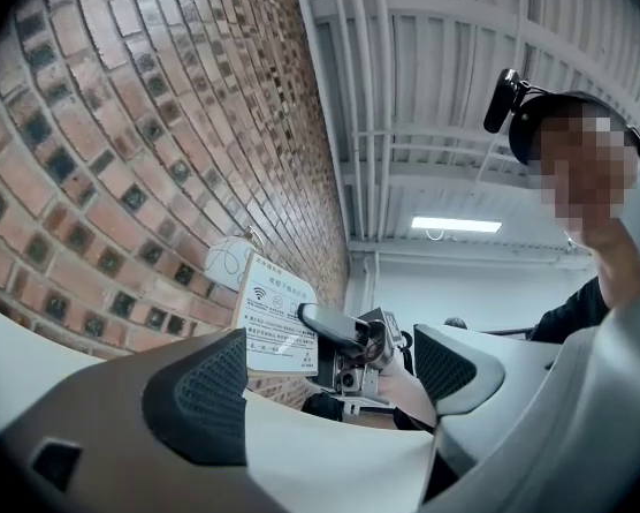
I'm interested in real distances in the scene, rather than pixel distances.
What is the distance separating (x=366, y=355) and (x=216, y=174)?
0.534 meters

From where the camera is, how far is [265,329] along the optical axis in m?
0.166

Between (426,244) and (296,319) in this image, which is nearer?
(296,319)

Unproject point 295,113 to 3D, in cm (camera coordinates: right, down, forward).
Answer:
(-13.9, -73.0, 72.2)

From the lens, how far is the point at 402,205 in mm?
2391

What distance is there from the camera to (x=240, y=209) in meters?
0.521

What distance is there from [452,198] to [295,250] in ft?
7.867

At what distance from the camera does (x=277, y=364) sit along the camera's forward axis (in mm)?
162

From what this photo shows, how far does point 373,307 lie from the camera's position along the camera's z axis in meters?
2.715

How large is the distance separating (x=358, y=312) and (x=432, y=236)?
6.178ft

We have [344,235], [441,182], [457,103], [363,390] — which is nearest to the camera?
[363,390]

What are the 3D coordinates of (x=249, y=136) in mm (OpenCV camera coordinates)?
(-246, -398, 488)

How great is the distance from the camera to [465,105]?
0.988 metres

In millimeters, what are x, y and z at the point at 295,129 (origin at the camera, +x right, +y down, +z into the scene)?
(-136, -646, 755)

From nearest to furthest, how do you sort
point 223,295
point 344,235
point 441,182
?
point 223,295, point 441,182, point 344,235

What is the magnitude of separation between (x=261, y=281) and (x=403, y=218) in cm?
288.3

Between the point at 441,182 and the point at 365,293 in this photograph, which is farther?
the point at 365,293

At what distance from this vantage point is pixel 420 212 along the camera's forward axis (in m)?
2.395

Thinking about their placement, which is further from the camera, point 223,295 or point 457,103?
point 457,103

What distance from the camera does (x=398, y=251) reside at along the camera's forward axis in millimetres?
2700

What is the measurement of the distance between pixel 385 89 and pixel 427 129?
2.070ft

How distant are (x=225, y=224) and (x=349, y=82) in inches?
53.48

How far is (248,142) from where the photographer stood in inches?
19.27
